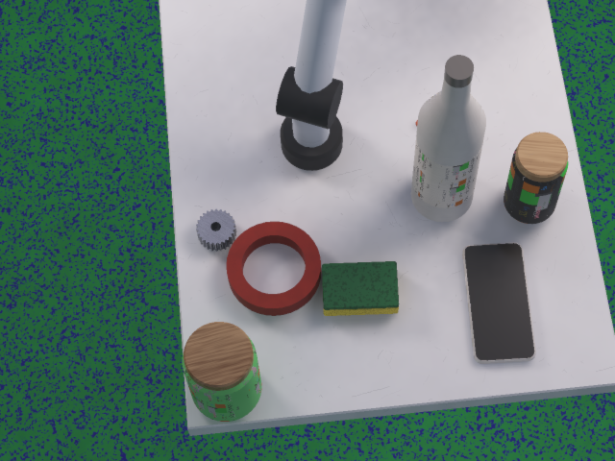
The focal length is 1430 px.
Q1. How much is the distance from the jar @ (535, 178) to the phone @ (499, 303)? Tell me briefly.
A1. Best guess: 16 centimetres.

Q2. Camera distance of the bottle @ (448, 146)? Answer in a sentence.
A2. The depth is 157 centimetres.

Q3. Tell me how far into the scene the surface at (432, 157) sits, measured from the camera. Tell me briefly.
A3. About 160 centimetres from the camera.

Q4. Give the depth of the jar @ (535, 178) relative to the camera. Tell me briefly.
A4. 163 centimetres, roughly.

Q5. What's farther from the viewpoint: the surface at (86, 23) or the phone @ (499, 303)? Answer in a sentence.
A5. The surface at (86, 23) lies farther out.

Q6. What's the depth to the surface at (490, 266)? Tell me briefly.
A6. Depth: 171 centimetres.

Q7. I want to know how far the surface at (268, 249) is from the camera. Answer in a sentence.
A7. The surface at (268, 249) sits about 173 centimetres away.

